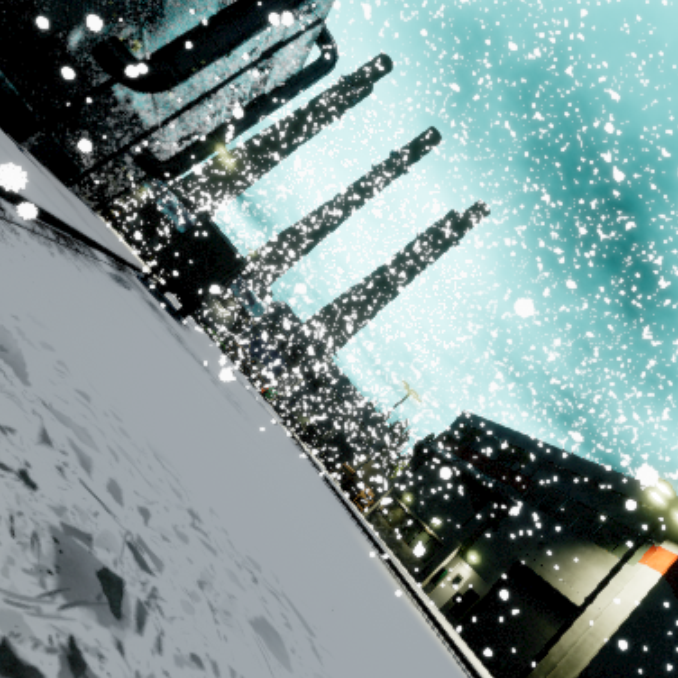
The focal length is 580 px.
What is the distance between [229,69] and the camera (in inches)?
1098

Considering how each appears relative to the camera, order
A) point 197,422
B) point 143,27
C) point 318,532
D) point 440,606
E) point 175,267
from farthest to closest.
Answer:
point 440,606 > point 175,267 > point 143,27 > point 318,532 > point 197,422

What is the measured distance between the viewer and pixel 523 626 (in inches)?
968

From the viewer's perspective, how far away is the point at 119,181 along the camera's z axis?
33432 millimetres

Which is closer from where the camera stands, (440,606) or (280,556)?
(280,556)

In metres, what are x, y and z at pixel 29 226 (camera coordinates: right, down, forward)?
(-4.23, -1.57, 8.70)

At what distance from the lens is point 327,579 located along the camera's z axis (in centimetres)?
773

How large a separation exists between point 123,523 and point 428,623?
17698 millimetres

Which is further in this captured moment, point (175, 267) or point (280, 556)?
point (175, 267)

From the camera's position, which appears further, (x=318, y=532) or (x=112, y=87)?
(x=112, y=87)

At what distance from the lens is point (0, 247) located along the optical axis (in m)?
6.21

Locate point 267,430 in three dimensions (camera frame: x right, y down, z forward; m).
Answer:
(-2.70, 3.67, 23.71)

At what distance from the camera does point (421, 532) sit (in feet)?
116

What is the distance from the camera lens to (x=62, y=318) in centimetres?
608

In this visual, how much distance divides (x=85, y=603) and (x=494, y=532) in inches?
1226

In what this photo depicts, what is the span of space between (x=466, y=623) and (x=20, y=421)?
28363mm

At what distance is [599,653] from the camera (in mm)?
20709

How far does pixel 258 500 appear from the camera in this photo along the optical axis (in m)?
7.89

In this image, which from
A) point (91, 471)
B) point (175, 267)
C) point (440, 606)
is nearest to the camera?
point (91, 471)

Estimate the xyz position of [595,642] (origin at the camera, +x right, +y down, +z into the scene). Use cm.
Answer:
(986, 1165, 2098)

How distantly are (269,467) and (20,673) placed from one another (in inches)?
433

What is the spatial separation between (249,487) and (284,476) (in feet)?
19.8

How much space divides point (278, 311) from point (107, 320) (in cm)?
7086
